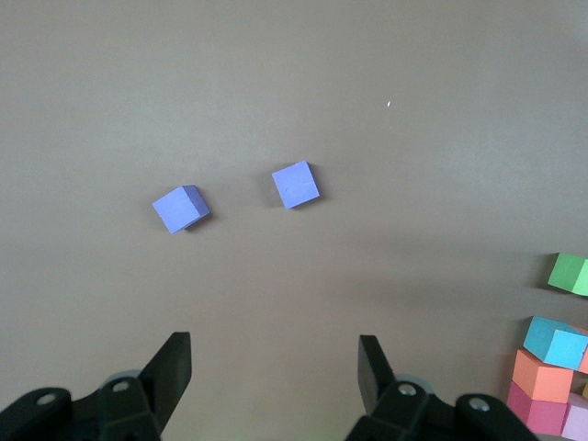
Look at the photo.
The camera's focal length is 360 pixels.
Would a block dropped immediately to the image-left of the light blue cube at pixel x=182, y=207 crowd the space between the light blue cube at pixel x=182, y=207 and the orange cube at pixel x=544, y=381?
No

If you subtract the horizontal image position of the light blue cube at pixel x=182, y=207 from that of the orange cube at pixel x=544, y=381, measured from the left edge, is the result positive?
Yes

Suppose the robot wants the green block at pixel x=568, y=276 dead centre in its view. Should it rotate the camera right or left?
Right

